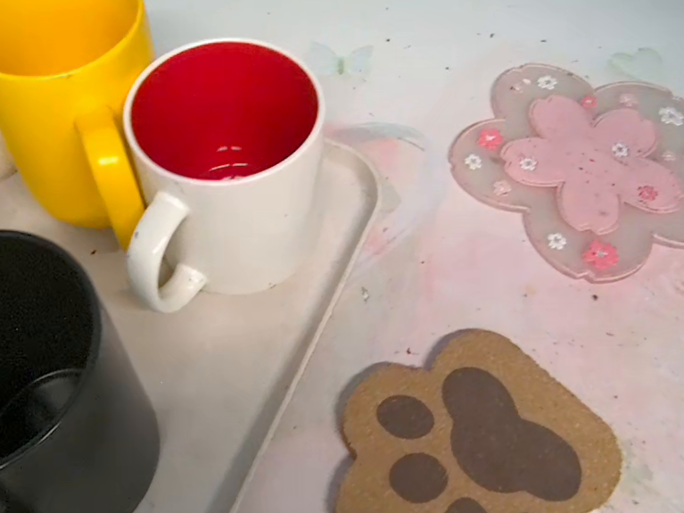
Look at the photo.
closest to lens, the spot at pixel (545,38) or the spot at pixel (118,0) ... The spot at pixel (118,0).
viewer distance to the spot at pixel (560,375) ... 29.3 cm.
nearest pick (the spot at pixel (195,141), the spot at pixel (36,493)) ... The spot at pixel (36,493).
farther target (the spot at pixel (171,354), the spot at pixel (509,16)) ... The spot at pixel (509,16).
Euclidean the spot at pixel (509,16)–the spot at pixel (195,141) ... 25.6 cm.
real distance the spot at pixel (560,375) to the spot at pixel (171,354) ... 18.5 cm.
